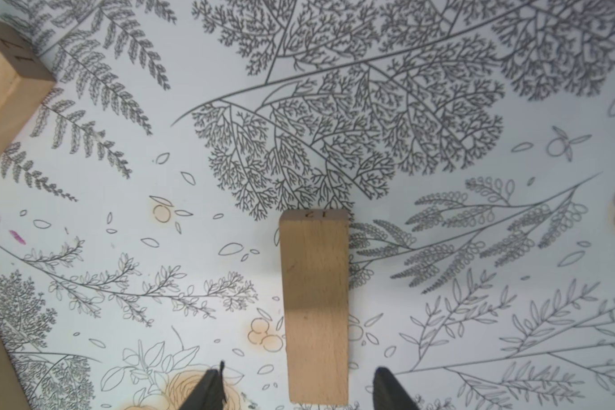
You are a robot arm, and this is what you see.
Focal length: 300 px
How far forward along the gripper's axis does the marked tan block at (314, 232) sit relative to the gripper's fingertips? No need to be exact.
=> ~3 cm
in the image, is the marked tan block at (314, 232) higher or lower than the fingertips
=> higher
